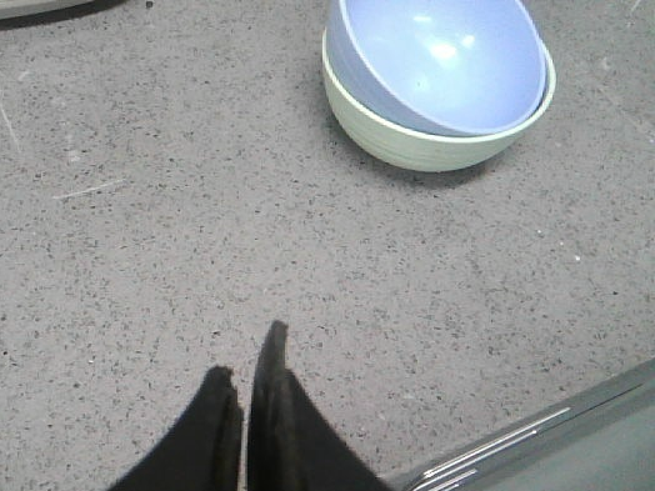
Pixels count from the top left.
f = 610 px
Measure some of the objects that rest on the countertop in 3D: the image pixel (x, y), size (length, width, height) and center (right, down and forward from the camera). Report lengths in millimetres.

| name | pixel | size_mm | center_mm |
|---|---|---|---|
| light green bowl | [404, 148] | [122, 54, 55] | [49, -61, 369] |

